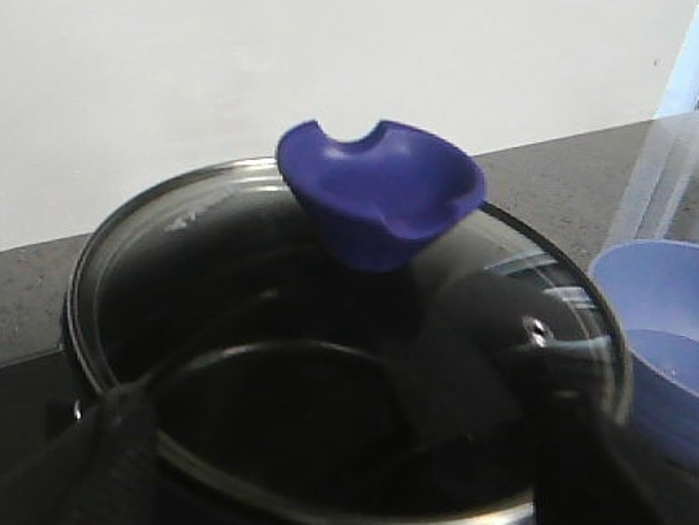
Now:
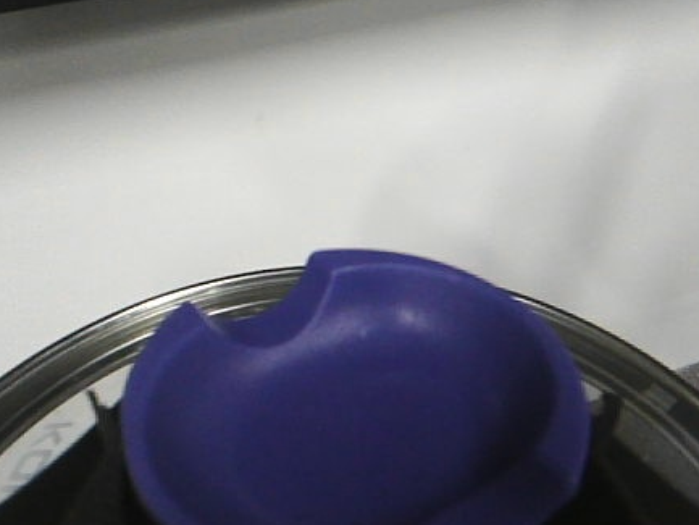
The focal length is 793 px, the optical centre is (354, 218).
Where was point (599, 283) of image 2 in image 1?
[114, 100]
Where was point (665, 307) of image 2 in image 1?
[187, 138]
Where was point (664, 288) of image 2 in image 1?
[185, 117]
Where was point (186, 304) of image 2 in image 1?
moved
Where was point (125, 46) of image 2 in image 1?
out of view
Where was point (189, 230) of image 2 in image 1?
out of view
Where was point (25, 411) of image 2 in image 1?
moved
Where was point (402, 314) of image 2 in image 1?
moved
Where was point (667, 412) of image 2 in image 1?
moved
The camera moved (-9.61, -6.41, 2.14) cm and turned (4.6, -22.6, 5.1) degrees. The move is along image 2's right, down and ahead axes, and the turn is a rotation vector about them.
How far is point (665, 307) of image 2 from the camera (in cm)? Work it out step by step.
Match in image 1: (187, 138)
Lens distortion: small
Corrected for the turn = (187, 138) rotated by (-4.6, 22.6, -5.1) degrees = (500, 204)
Shift in x = 500 - 665 = -165 px
Pixels from centre = 500 - 354 = 146 px
Depth = (focal length * move right - pixels from centre * move ahead) / shift = (793 * (-9.61) - 146 * 2.14) / (-165) = (-7620.73 - 312.44) / (-165) = -7933.17 / (-165) = 48.1 cm
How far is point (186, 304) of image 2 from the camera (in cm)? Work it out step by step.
Match in image 1: it moved, so can't triangulate
Estimated depth ~ 11.1 cm
